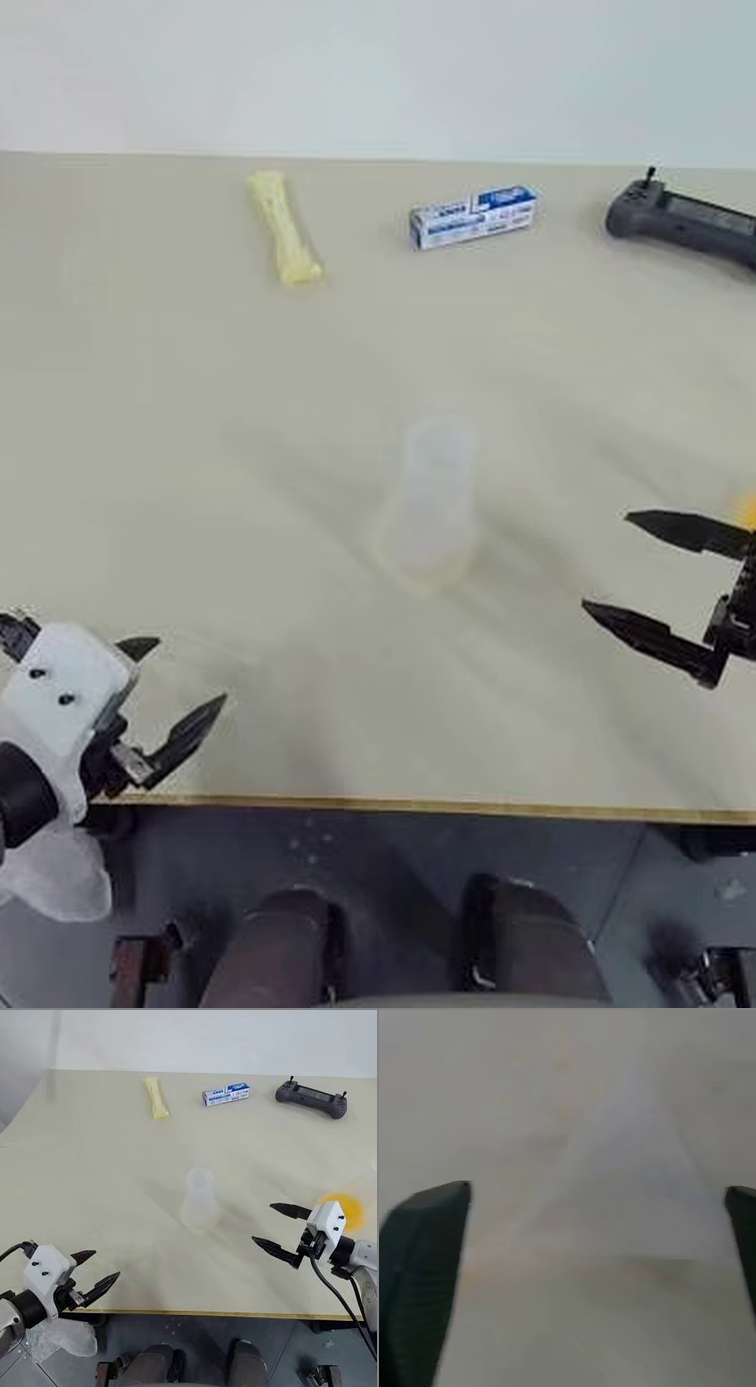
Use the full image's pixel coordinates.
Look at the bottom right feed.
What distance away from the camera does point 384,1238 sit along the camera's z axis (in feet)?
0.226

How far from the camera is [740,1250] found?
9.5cm

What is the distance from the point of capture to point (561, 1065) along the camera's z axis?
0.179 metres

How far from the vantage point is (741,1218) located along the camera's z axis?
0.095 meters

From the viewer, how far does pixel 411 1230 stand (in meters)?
0.071

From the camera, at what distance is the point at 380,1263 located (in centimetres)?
6.5

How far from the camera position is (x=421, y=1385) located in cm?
7.0
